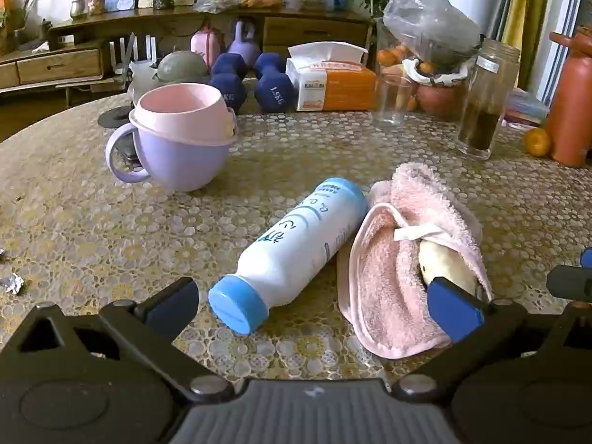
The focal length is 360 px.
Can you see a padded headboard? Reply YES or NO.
NO
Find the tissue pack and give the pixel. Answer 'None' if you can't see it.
column 336, row 78
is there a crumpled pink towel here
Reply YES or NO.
YES
